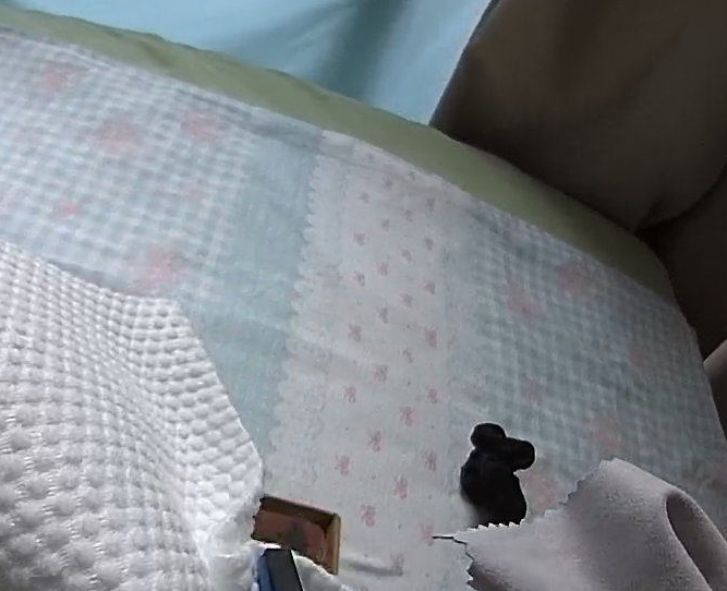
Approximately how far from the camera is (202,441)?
132 mm

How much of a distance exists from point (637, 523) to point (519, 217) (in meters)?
0.673

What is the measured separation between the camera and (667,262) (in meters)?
0.949

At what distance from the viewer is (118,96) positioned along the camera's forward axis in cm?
64.2

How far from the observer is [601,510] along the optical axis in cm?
14.7

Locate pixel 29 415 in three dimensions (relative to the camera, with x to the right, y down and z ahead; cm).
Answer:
(-4.5, 1.6, 8.2)

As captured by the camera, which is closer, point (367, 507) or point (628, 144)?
point (367, 507)

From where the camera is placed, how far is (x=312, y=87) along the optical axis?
812 mm

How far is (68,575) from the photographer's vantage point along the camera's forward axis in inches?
2.86

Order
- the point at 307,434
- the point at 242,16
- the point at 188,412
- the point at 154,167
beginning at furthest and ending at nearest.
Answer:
the point at 242,16 > the point at 154,167 > the point at 307,434 > the point at 188,412

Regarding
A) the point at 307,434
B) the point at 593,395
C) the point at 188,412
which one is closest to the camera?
the point at 188,412

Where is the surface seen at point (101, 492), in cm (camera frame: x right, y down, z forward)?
(-3.5, 2.7, 8.3)

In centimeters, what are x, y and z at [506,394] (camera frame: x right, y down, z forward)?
(12.9, 8.3, 58.8)

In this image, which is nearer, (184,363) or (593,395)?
(184,363)

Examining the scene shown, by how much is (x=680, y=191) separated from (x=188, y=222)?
0.672m

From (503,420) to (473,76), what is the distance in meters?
0.489

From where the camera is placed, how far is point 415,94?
1053mm

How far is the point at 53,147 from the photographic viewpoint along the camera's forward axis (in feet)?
1.850

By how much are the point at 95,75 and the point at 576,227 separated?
1.984 feet

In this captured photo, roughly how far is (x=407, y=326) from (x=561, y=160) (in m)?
0.440

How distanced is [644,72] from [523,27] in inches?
6.29

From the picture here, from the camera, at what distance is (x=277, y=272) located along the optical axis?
0.569m

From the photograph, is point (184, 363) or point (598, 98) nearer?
point (184, 363)
